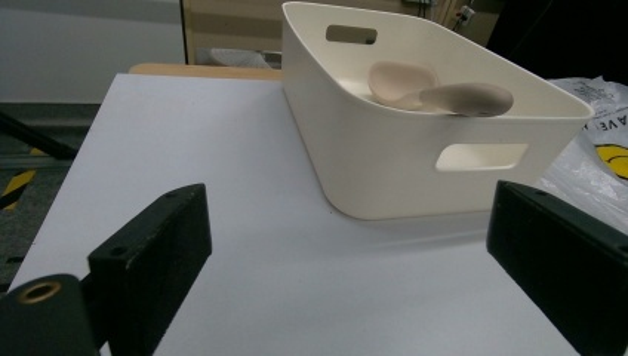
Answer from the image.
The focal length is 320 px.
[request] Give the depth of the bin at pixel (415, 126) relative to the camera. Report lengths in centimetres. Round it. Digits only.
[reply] 18
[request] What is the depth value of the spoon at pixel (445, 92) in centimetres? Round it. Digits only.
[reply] 18
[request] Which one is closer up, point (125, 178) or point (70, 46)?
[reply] point (125, 178)
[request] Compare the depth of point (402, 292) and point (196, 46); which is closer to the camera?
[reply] point (402, 292)
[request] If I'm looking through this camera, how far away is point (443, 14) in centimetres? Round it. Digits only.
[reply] 150
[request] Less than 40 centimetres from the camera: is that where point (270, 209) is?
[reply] yes
